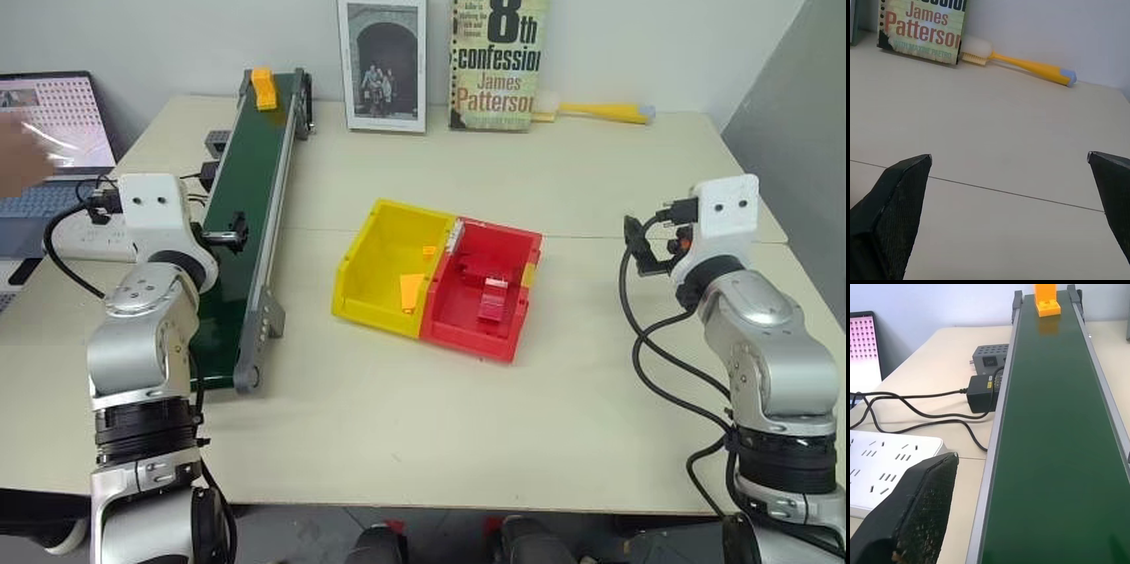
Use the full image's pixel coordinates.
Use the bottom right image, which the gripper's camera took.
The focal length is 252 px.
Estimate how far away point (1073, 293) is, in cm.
45.4
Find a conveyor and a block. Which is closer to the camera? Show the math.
Conveyor: pixel (1058, 448), depth ≈ 17.5 cm
Block: pixel (1047, 298), depth ≈ 41.0 cm
Depths: 17.5 < 41.0
Answer: conveyor
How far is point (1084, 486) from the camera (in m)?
0.150
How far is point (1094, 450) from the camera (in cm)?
17.0
